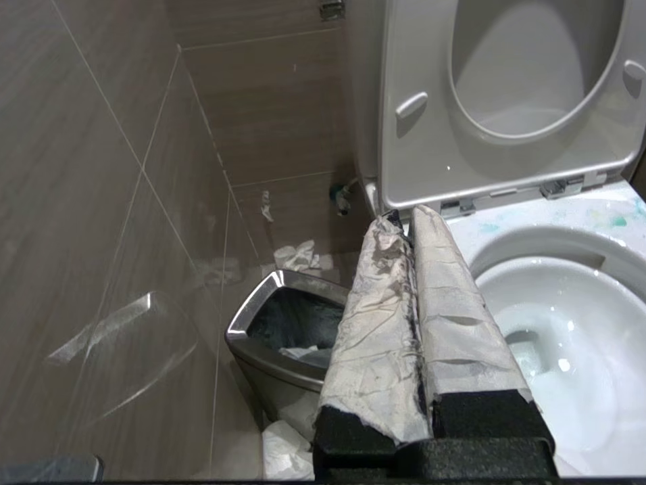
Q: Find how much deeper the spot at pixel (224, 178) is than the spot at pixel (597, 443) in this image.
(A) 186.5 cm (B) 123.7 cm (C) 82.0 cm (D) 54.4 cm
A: D
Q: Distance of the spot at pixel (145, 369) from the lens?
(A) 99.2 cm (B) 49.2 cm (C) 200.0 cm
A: B
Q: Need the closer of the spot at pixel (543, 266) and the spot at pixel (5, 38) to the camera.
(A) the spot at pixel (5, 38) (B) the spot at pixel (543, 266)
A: A
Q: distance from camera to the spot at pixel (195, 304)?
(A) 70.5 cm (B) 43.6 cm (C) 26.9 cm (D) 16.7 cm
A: A
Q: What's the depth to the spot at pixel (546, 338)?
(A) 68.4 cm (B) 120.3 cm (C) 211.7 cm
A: A
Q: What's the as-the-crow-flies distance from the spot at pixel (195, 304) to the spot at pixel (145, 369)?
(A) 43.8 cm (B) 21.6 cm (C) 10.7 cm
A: B
